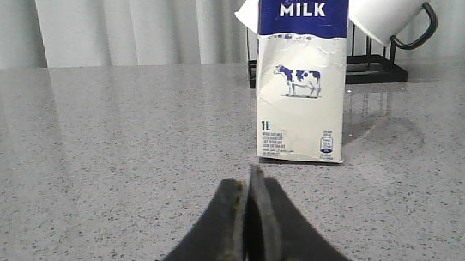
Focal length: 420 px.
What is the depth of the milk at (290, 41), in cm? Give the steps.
Real size ≈ 6.9 cm
Endpoints: (258, 40), (345, 44)
Size in pixels = √((345 − 258)² + (44 − 40)²) = 87 px
Distance from the camera = focal length × real size ÷ size in pixels = 420 × 6.9 ÷ 87 = 33.3 cm
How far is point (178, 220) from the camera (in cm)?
29.8
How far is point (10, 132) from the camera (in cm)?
48.3
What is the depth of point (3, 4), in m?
0.766
